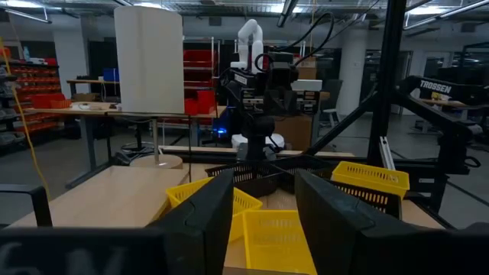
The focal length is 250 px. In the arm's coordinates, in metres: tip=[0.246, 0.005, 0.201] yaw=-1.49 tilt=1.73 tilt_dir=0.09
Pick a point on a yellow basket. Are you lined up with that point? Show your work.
Yellow basket: pixel (245, 202)
Spot straight below the gripper: below the image
Offset right in the image ~ -0.009 m
Offset up in the image ~ 0.304 m
Image right, in the arm's axes = (cos(yaw), sin(yaw)) = (cos(-1.49), sin(-1.49)) = (0.081, -0.997)
Image up, in the arm's axes = (-sin(yaw), cos(yaw)) = (0.997, 0.081)
Move = offset right * image right + offset up * image up = -0.009 * (0.081, -0.997) + 0.304 * (0.997, 0.081) = (0.302, 0.034) m
Goal = tip + move = (0.246, 0.005) + (0.302, 0.034) = (0.548, 0.039) m
Distance to move = sqrt(0.302**2 + 0.034**2) = 0.304 m
Lined up (within 0.02 m)? 0.304 >= 0.02, so no
